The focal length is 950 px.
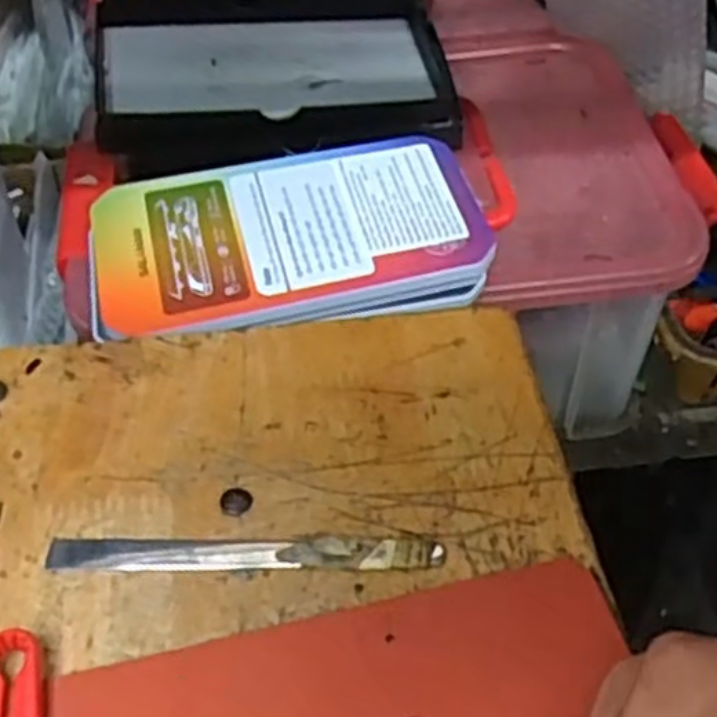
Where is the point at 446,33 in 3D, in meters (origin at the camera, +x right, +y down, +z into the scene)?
(0.053, -0.196, 0.566)

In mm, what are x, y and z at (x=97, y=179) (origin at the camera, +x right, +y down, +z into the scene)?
(-134, -91, 483)

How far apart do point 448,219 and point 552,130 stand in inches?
4.96

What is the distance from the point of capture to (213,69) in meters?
0.49

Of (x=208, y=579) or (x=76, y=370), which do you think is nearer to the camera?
(x=208, y=579)

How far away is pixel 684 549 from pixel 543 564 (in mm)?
581

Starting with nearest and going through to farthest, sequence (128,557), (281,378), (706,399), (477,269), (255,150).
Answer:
(128,557) < (281,378) < (477,269) < (255,150) < (706,399)

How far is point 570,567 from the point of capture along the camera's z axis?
12.11 inches

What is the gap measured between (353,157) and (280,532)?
0.682 feet

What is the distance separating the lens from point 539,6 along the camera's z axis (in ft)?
1.84

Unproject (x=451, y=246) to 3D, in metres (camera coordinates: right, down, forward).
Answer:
(0.042, -0.051, 0.425)

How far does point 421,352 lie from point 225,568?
11.7 cm

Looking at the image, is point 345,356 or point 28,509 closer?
point 28,509

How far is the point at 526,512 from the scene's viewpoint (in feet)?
1.08

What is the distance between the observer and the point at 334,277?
16.38 inches

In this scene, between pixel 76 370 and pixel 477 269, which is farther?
pixel 477 269

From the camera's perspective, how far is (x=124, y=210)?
43.8cm

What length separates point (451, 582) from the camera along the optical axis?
310mm

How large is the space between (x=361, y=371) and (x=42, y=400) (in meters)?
0.12

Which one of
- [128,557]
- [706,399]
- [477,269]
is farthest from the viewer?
[706,399]

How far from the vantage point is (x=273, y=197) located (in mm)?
445

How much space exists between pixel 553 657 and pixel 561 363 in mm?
255

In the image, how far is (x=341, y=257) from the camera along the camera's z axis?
423mm
